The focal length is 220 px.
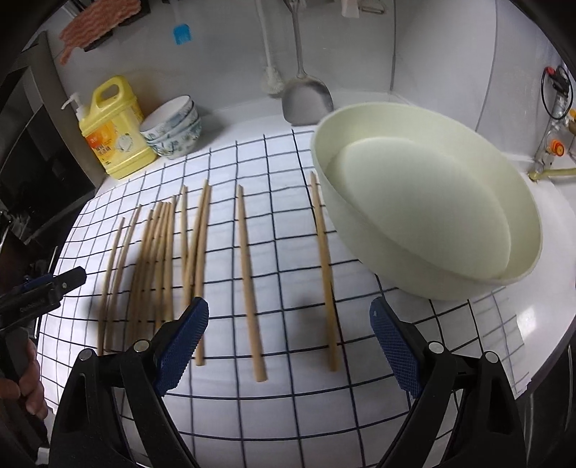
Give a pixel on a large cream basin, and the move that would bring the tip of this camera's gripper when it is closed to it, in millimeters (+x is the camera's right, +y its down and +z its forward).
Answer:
[432,202], offset (167, -87, 87)

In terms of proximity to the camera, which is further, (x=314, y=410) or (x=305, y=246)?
(x=305, y=246)

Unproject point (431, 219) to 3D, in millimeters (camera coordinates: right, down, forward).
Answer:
(155, -28, 204)

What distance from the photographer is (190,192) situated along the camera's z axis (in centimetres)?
30.9

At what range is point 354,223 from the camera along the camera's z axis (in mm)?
157

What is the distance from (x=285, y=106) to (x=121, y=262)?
0.38m

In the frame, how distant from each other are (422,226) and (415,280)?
80 millimetres

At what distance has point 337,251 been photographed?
0.735ft

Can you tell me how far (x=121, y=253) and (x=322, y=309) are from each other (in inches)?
11.41

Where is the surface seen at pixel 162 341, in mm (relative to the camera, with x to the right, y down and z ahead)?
(-51, 39, 73)

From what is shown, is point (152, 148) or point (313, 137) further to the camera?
point (152, 148)

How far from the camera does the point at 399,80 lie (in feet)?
1.15

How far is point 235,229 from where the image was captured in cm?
25.5

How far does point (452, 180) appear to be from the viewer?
0.23 metres

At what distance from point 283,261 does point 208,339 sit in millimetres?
108

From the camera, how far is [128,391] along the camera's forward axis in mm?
43

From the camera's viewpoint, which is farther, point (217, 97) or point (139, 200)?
point (217, 97)

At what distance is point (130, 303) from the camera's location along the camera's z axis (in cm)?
21.2
